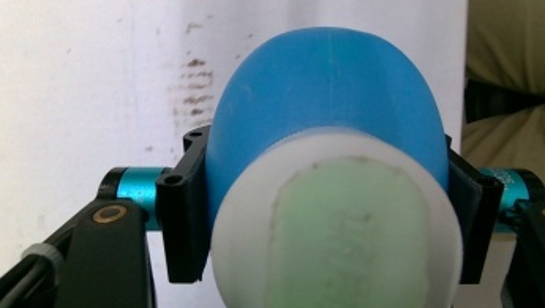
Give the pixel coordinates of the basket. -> Basket not found
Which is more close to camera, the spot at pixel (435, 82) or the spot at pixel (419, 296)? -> spot at pixel (419, 296)
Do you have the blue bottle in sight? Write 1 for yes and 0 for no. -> 1
